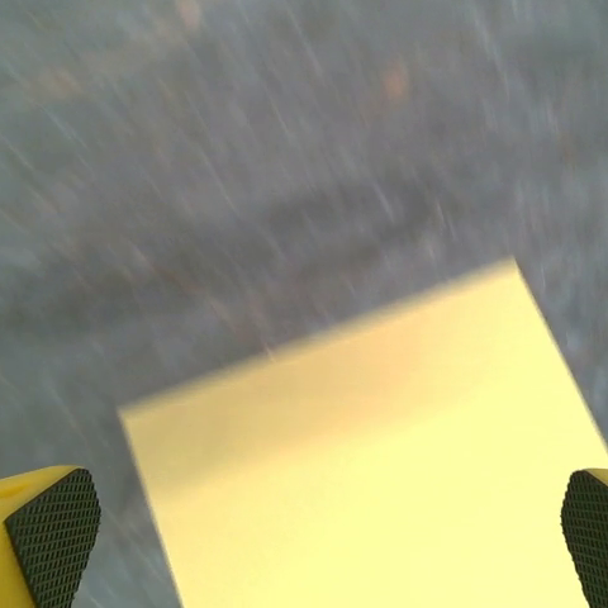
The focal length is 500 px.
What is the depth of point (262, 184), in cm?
23.4
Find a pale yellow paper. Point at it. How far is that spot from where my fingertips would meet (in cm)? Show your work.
Where the fingertips would meet: at (329, 489), depth: about 9.4 cm
Pale yellow paper: at (384, 462), depth: about 20.9 cm
Forward = object depth - fingertip depth = 20.9 - 9.4 = 11.5 cm
Right of the fingertips: about 2.5 cm
Down from the fingertips: about 3.2 cm
Straight-line distance = sqrt(forward^2 + right^2 + down^2) = sqrt(11.5^2 + 2.5^2 + 3.2^2) = 12.2 cm
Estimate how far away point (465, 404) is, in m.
0.220
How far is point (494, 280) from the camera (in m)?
0.237
